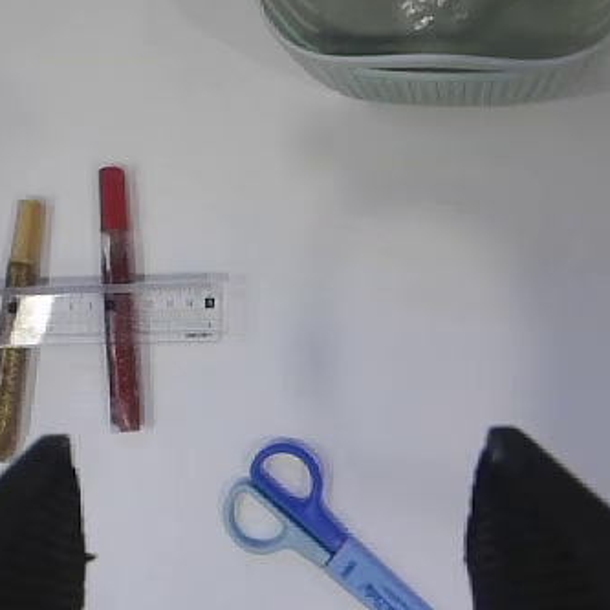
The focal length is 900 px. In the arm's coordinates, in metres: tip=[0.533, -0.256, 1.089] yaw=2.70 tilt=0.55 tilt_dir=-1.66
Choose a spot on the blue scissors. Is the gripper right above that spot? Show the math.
Blue scissors: pixel (314, 532)
Where the gripper would land: (391, 375)
Gap right in the picture ≈ -0.036 m
Gap up in the picture ≈ -0.070 m
Picture right, in the arm's axes = (cos(yaw), sin(yaw)) = (cos(2.70), sin(2.70)) = (-0.904, 0.427)
Picture up, in the arm's axes = (-sin(yaw), cos(yaw)) = (-0.427, -0.904)
Move = gap right × picture right + gap up × picture up = -0.036 × (-0.904, 0.427) + (-0.070) × (-0.427, -0.904) = (0.062, 0.048) m
New position = tip + move = (0.533, -0.256) + (0.062, 0.048) = (0.595, -0.208) m
Distance to move = √(0.062² + 0.048²) = 0.078 m
Lined up (within 0.02 m)? 0.078 ≥ 0.02, so no
